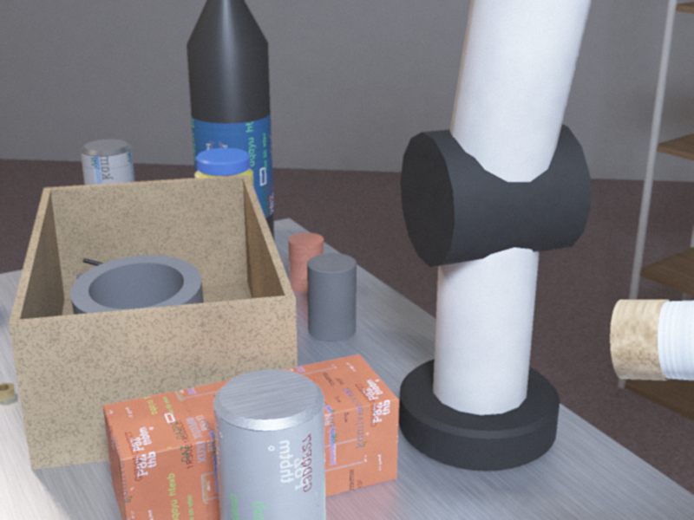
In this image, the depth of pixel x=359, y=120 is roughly 3.76 metres.
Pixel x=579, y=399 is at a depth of 2.21 metres.
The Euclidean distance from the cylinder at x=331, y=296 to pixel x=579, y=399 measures 1.50 metres.
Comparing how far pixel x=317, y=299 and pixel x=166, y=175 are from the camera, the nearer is pixel x=317, y=299.
